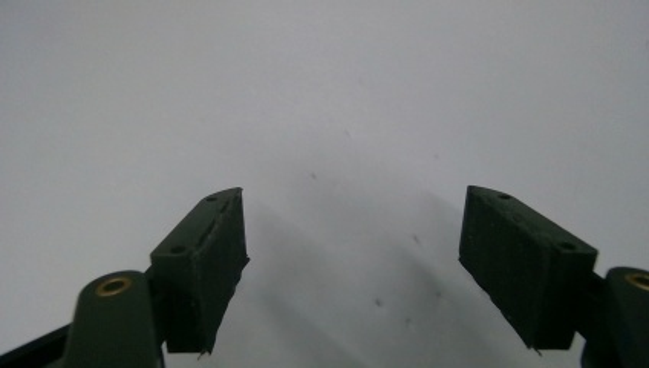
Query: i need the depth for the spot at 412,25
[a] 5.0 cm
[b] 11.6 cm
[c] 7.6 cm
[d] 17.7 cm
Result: [d] 17.7 cm
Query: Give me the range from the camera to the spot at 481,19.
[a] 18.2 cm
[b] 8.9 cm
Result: [a] 18.2 cm
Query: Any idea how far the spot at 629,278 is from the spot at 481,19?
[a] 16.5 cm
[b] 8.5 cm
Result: [a] 16.5 cm
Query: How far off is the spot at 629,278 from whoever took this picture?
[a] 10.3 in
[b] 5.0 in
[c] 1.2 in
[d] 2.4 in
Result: [d] 2.4 in
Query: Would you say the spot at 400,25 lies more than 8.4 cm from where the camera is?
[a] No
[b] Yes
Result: [b] Yes
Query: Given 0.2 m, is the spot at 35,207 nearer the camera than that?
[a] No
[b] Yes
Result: [b] Yes
